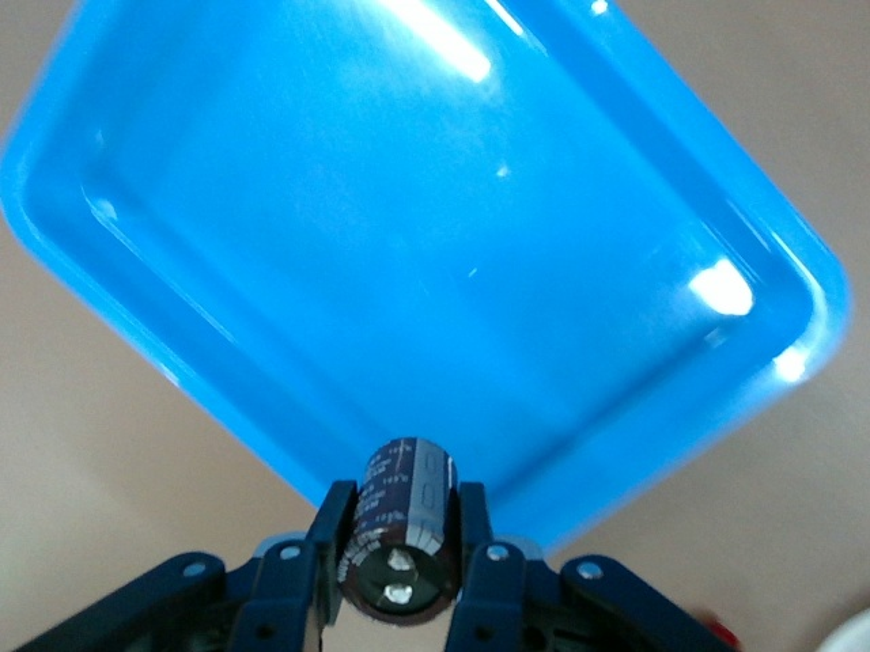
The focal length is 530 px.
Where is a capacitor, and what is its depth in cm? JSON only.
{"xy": [400, 560], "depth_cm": 12.3}
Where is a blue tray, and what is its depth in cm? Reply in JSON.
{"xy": [457, 223], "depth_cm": 25.8}
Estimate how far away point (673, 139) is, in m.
0.211
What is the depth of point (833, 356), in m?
0.255
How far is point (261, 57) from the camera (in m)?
0.245
